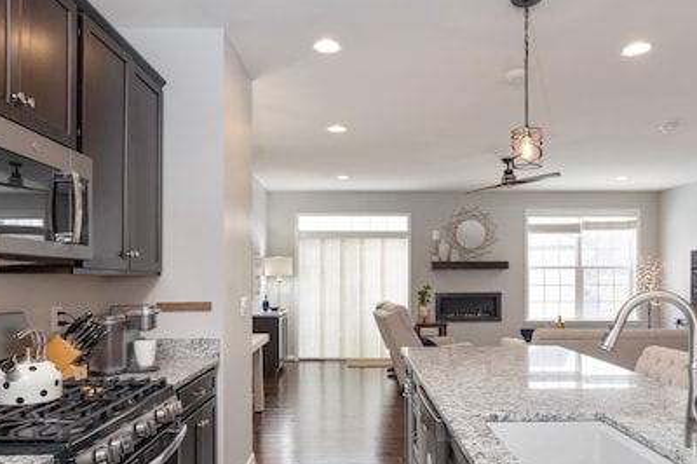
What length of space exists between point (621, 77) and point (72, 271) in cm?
359

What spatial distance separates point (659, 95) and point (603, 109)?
0.43 metres

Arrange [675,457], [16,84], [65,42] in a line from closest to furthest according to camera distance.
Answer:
[675,457]
[16,84]
[65,42]

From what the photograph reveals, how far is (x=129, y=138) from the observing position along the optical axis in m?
2.65

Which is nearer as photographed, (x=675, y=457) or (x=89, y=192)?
(x=675, y=457)

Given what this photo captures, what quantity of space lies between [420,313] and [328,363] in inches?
63.1

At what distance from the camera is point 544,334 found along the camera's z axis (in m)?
4.36

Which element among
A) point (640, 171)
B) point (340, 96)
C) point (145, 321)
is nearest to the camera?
point (145, 321)

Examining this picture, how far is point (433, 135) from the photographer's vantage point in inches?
210

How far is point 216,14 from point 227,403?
2.08 meters

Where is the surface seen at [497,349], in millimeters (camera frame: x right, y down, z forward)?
(877, 695, 3097)

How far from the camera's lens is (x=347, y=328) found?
8.41 m

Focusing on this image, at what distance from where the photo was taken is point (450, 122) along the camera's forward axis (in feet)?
16.1

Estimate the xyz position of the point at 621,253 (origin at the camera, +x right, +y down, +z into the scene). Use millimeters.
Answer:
(4392, 365, 8547)

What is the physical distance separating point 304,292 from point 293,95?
4.74 meters

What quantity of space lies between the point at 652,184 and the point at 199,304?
7250 millimetres

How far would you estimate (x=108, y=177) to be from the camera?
95.7 inches

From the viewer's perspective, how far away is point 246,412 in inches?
134

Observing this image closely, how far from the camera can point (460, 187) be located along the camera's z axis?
8.10m

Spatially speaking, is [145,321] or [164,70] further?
[164,70]

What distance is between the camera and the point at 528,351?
3013mm

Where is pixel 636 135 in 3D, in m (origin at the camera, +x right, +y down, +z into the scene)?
(2.81, -0.93, 5.28)

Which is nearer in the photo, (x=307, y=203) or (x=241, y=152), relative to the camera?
(x=241, y=152)
